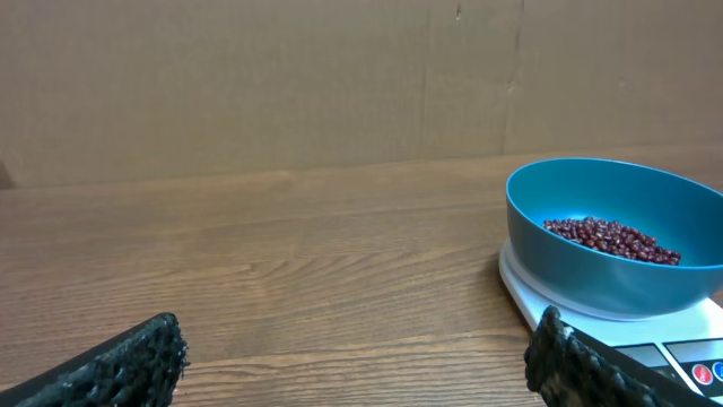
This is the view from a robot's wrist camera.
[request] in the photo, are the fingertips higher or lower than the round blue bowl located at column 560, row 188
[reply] lower
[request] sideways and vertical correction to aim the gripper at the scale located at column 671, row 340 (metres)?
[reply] right by 0.230 and down by 0.137
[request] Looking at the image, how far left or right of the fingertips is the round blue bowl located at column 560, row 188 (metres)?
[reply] right by 0.201
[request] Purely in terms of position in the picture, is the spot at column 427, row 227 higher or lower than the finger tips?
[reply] higher
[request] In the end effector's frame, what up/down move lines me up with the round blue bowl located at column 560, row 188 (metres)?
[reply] down by 0.075
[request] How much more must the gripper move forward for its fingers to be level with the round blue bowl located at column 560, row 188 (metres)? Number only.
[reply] 0.269
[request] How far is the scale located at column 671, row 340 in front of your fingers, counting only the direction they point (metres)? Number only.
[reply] 0.128
